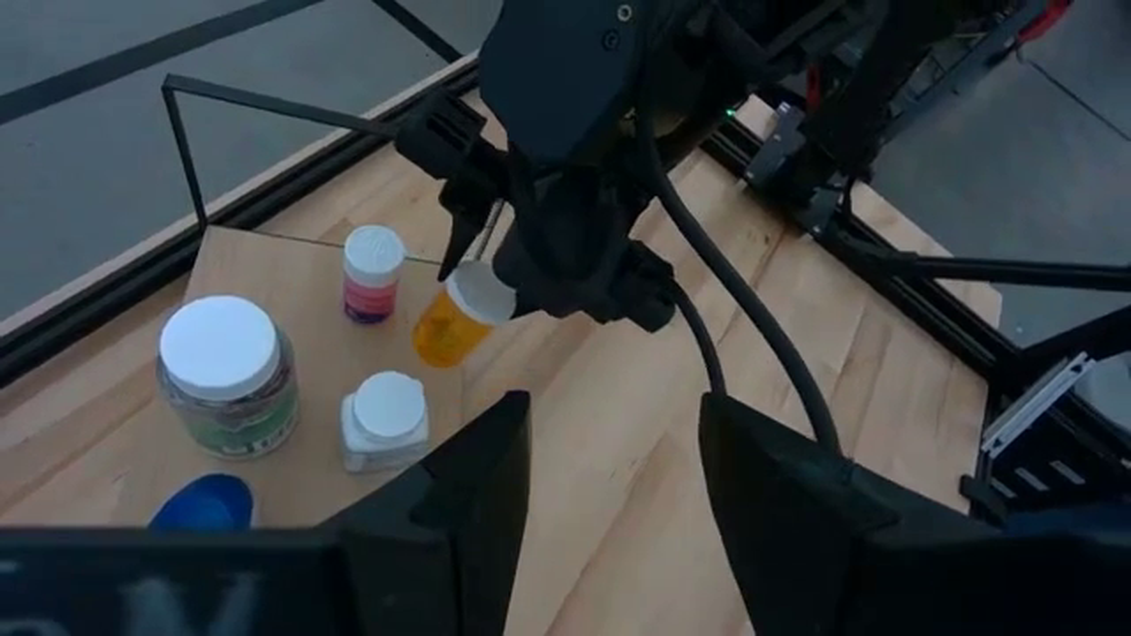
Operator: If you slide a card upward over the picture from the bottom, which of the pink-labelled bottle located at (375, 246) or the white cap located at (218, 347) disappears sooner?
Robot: the white cap
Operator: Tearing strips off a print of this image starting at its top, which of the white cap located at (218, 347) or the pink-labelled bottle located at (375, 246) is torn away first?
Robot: the pink-labelled bottle
